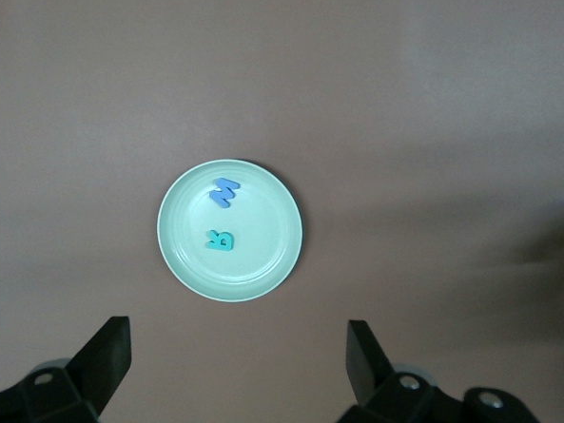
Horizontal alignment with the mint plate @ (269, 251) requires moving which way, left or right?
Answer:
That's right.
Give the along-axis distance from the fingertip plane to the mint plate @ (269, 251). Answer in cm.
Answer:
About 35.2 centimetres, forward only.
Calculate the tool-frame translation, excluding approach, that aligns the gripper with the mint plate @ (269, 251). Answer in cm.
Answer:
It's 2.0 centimetres right and 4.3 centimetres down.
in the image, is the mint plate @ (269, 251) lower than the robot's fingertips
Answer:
No.
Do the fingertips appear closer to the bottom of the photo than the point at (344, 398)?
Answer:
No.
